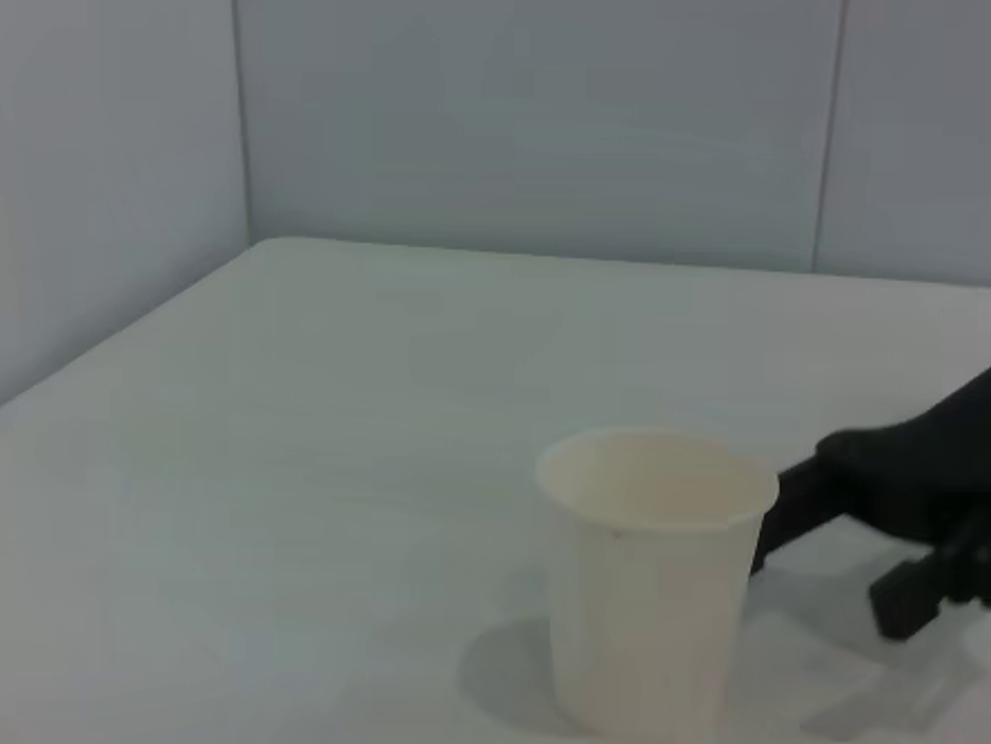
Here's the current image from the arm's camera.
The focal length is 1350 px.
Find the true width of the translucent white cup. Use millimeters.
57
